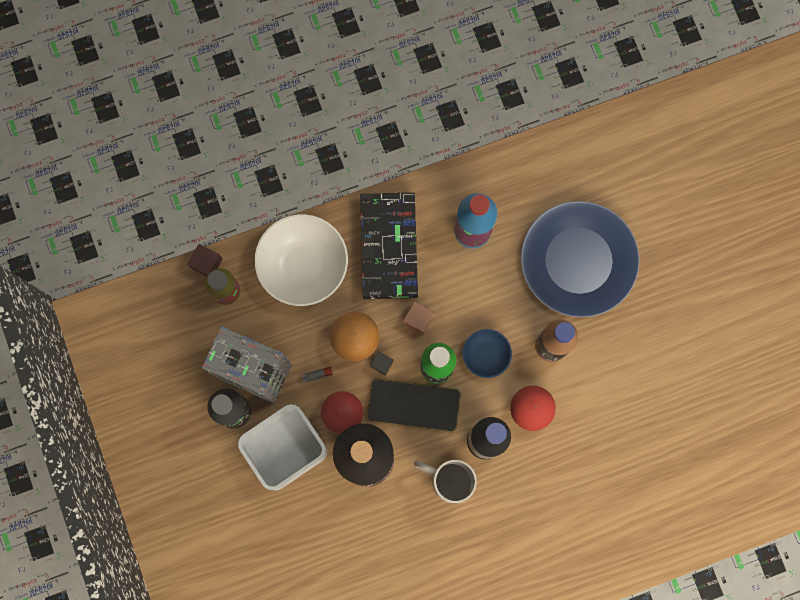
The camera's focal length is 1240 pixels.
Operator: Tell me which of point (320, 350) and the bottle at (363, 455) is more distant from the lens.
A: point (320, 350) B: the bottle at (363, 455)
Robot: A
Operator: Determine whether point (467, 25) or point (238, 441) is closer to the camera.
A: point (238, 441) B: point (467, 25)
Robot: A
Operator: Please tell me the depth of the box at (247, 364) as seen from the camera.
A: 2.91 meters B: 1.20 meters C: 4.54 meters D: 1.87 meters
Robot: D
Operator: what is distance between the bottle at (363, 455) and the box at (247, 364)
A: 0.80 meters B: 0.46 meters C: 1.37 meters D: 0.27 meters
Robot: D
Operator: What is the depth value of point (284, 213)?
A: 1.58 meters B: 3.02 meters
Robot: B
Operator: depth check: point (578, 212) vs point (709, 35), which is farther
A: point (709, 35) B: point (578, 212)
Robot: A
Operator: Would you say point (356, 351) sits under 5 meters away from the camera?
A: Yes B: No
Robot: A
Operator: Any idea how far point (238, 441) is from point (709, 35)?
A: 2.53 meters B: 1.74 meters C: 1.20 meters
Robot: B
